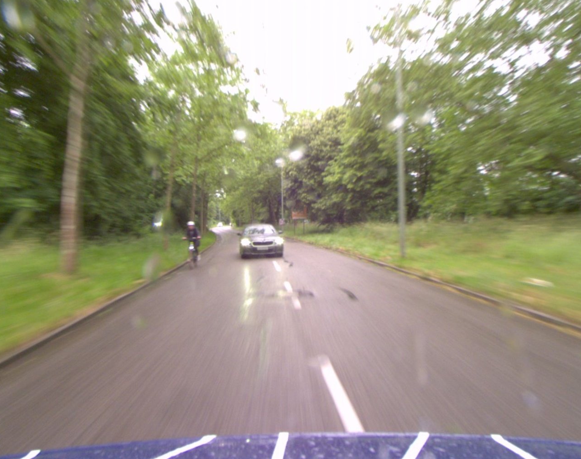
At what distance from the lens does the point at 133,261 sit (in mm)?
14616

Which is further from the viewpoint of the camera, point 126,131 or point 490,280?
point 126,131

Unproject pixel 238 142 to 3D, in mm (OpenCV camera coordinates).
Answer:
(-4040, -6700, 32002)

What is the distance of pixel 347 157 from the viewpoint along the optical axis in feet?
111

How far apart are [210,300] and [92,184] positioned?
1104 centimetres

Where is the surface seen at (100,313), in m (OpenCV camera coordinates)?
(-3.67, 1.60, 7.93)

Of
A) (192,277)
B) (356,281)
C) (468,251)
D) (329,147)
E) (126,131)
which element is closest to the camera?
(356,281)

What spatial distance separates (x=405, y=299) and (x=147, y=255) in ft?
41.4

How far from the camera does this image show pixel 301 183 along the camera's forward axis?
4013 cm

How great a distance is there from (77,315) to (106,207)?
13.6 m

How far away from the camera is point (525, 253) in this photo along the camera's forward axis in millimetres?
11627

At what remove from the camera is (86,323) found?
23.3 ft

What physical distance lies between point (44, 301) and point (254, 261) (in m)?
10.0

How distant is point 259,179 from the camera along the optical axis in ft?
199

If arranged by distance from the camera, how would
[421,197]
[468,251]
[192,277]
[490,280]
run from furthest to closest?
[421,197] > [468,251] > [192,277] > [490,280]

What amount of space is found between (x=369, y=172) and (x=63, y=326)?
87.4 feet

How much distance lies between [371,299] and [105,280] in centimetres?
682

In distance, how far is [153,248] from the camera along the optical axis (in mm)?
20315

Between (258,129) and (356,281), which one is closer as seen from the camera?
(356,281)

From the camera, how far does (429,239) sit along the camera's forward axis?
60.5 feet

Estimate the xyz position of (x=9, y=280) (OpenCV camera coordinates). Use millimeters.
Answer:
(-6525, 1171, 9529)

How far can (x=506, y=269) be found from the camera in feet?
36.5

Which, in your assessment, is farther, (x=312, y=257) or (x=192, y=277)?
(x=312, y=257)
